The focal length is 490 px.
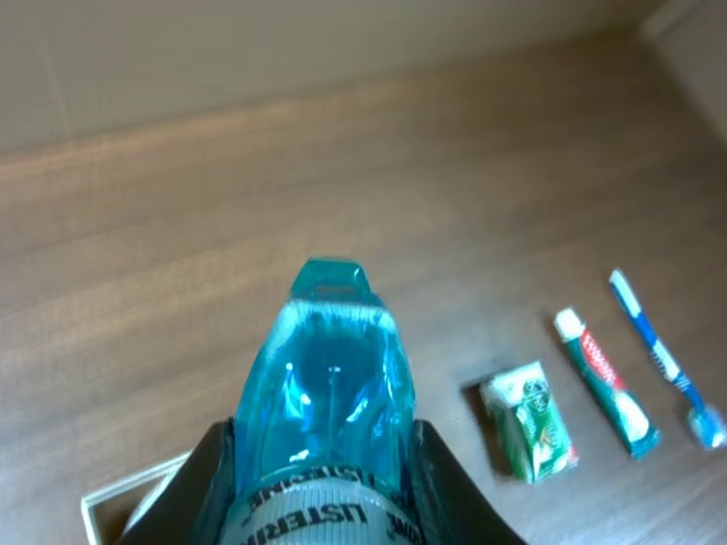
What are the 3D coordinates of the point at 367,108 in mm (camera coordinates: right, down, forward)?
(3, -175, 526)

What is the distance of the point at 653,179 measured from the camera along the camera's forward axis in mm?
618

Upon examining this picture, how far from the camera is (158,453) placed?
1.145 ft

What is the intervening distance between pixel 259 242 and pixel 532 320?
10.70 inches

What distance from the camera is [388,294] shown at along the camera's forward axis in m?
0.45

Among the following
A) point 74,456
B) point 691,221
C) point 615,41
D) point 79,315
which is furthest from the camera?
point 615,41

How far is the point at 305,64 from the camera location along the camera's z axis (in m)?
0.47

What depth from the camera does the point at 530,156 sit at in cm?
57.1

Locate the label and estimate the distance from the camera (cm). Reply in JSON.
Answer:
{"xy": [318, 507], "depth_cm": 7.2}

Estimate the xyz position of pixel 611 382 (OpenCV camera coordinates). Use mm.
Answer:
(229, 102, 471)

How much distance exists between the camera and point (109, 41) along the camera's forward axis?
1.121 feet

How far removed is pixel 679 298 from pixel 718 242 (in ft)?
0.37

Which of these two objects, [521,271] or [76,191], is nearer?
[76,191]

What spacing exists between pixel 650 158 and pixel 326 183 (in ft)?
1.38

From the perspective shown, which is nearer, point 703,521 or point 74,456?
point 74,456

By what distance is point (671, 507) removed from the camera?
461 millimetres

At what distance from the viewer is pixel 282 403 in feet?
0.28

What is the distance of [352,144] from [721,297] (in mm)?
448
